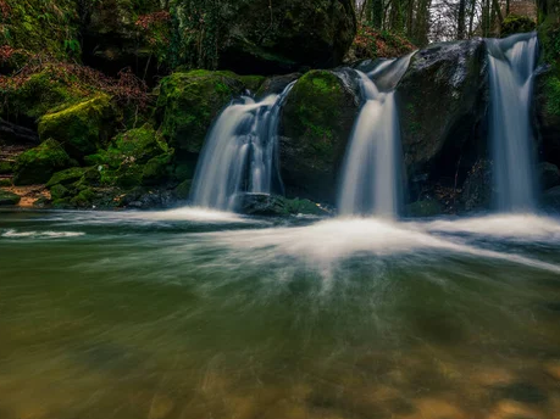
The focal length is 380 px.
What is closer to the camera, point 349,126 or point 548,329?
point 548,329

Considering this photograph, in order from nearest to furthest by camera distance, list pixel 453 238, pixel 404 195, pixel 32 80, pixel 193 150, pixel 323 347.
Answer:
1. pixel 323 347
2. pixel 453 238
3. pixel 404 195
4. pixel 193 150
5. pixel 32 80

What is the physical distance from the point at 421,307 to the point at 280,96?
7.02 m

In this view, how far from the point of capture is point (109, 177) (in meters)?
9.40

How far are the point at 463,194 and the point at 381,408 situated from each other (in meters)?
7.08

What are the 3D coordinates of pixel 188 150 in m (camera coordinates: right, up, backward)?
(-2.12, 1.39, -9.00)

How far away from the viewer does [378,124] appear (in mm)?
7318

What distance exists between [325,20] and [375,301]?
31.3 ft

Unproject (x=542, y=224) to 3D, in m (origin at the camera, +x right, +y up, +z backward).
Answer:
(4.39, -0.25, -6.16)

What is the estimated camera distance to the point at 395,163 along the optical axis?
724 centimetres

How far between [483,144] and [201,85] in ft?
20.6

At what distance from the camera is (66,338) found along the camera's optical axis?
6.04 feet

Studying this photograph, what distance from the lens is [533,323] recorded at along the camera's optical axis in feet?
6.50

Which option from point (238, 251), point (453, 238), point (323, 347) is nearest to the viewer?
point (323, 347)

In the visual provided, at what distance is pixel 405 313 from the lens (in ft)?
7.17

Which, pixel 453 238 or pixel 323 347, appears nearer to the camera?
pixel 323 347

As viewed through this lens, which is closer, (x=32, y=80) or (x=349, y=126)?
(x=349, y=126)

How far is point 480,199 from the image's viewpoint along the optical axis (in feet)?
23.4

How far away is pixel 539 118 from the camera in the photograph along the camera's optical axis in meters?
6.77

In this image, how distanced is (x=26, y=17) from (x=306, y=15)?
876cm

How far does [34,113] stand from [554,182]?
12859 millimetres

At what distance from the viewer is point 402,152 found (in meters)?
7.18

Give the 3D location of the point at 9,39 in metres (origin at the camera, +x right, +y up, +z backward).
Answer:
(-7.81, 4.93, -11.36)
